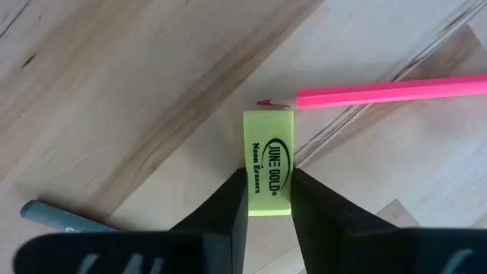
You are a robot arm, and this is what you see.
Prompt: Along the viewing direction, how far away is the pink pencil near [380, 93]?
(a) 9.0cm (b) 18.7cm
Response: (a) 9.0cm

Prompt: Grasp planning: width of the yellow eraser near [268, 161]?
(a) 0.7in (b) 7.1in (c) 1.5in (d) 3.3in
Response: (a) 0.7in

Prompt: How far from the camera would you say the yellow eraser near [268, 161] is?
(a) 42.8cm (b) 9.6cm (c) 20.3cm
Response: (b) 9.6cm

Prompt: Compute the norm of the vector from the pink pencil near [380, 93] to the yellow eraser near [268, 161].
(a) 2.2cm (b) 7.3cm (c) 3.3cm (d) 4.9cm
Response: (d) 4.9cm

